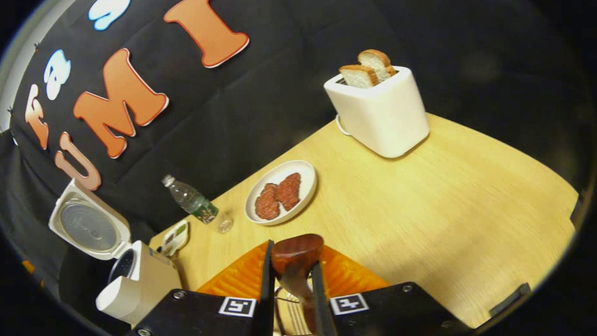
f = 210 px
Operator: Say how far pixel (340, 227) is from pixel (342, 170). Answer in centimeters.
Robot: 15.5 cm.
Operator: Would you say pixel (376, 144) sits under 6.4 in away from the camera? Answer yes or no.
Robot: No.
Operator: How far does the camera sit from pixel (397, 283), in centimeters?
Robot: 19.7 cm.
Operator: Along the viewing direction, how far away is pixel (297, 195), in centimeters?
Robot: 44.3 cm.
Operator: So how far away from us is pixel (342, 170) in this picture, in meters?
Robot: 0.437 m.
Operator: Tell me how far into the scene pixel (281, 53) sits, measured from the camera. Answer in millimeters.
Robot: 526 mm.
